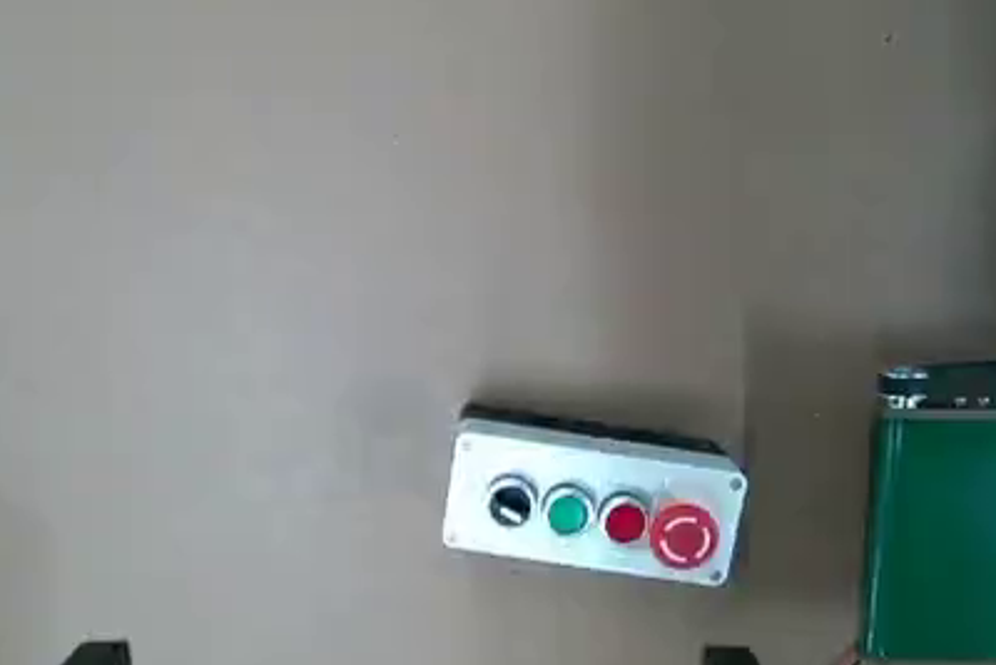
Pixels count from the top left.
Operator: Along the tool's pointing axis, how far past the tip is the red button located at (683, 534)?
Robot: In the gripper's forward direction, the gap from the tips to the red button located at (683, 534) measures 15 inches.
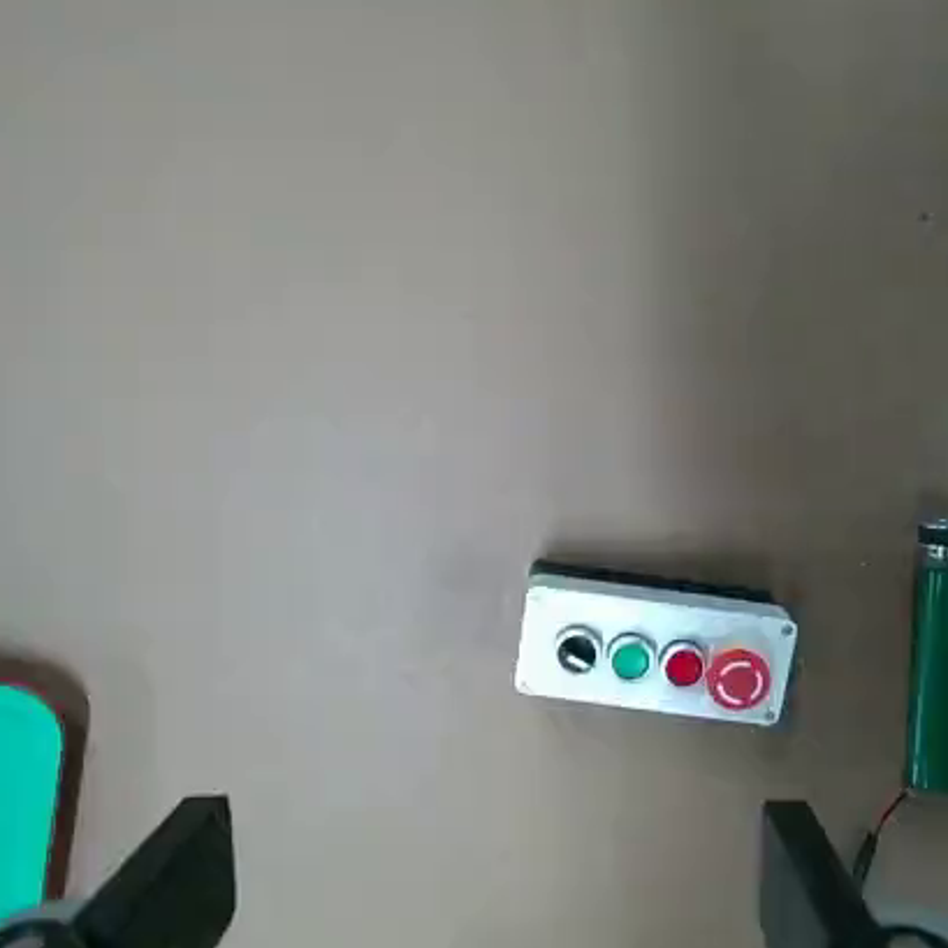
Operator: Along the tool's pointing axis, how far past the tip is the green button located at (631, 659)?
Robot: In the gripper's forward direction, the gap from the tips to the green button located at (631, 659) measures 15 inches.
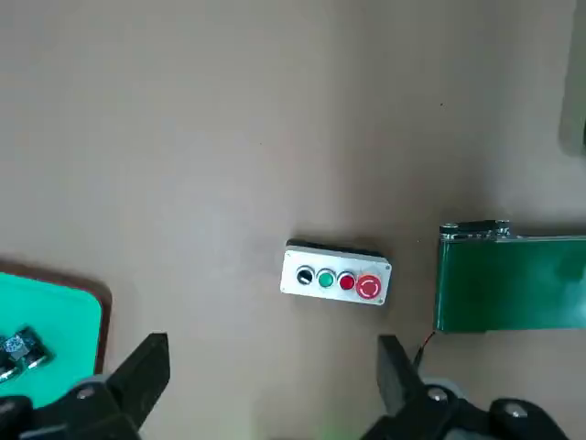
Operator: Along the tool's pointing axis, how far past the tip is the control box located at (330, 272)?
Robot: In the gripper's forward direction, the gap from the tips to the control box located at (330, 272) measures 16 inches.
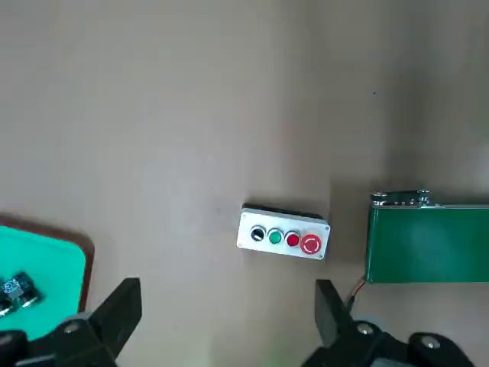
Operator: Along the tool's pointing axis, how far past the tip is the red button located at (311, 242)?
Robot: In the gripper's forward direction, the gap from the tips to the red button located at (311, 242) measures 15 inches.
